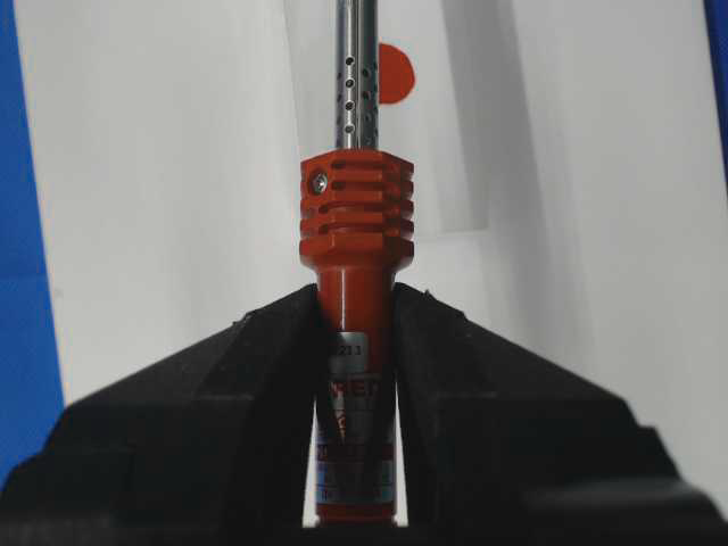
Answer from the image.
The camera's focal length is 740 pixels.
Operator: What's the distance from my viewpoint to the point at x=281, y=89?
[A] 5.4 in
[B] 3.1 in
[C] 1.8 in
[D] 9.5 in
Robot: [D] 9.5 in
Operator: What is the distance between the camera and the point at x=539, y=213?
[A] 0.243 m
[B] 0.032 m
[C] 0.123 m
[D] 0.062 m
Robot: [A] 0.243 m
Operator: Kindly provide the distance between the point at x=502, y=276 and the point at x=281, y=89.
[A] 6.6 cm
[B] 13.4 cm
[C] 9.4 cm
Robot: [C] 9.4 cm
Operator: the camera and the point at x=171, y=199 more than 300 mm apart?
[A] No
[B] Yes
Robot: [A] No
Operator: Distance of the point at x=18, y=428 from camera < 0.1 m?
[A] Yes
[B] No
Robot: [B] No
